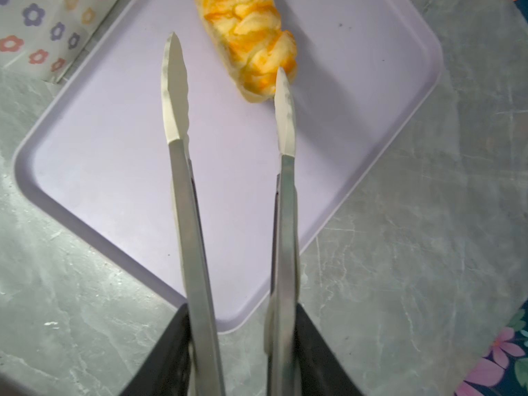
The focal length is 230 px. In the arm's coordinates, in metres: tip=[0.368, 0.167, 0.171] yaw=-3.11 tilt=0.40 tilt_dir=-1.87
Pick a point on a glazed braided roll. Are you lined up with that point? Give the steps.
Glazed braided roll: pixel (238, 12)
Spot straight below the gripper: (216, 219)
Offset right in the picture ≈ 0.016 m
Offset up in the picture ≈ 0.169 m
Picture right, in the arm's axes = (cos(yaw), sin(yaw)) = (cos(-3.11), sin(-3.11)) = (-1.000, -0.032)
Picture up, in the arm's axes = (-sin(yaw), cos(yaw)) = (0.032, -1.000)
Move = offset right × picture right + offset up × picture up = 0.016 × (-1.000, -0.032) + 0.169 × (0.032, -1.000) = (-0.011, -0.170) m
Goal = tip + move = (0.368, 0.167) + (-0.011, -0.170) = (0.357, -0.003) m
Distance to move = √((-0.011)² + (-0.170)²) = 0.170 m
Lined up (within 0.02 m)? 0.170 ≥ 0.02, so no
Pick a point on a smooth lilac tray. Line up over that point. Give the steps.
Smooth lilac tray: pixel (91, 162)
Spot straight below the gripper: (216, 219)
Offset right in the picture ≈ -0.118 m
Offset up in the picture ≈ 0.056 m
Picture right, in the arm's axes = (cos(yaw), sin(yaw)) = (cos(-3.11), sin(-3.11)) = (-1.000, -0.032)
Picture up, in the arm's axes = (-sin(yaw), cos(yaw)) = (0.032, -1.000)
Move = offset right × picture right + offset up × picture up = -0.118 × (-1.000, -0.032) + 0.056 × (0.032, -1.000) = (0.120, -0.052) m
Goal = tip + move = (0.368, 0.167) + (0.120, -0.052) = (0.488, 0.115) m
Distance to move = √(0.120² + (-0.052)²) = 0.131 m
Lined up to begin with (within 0.02 m)? 0.131 ≥ 0.02, so no
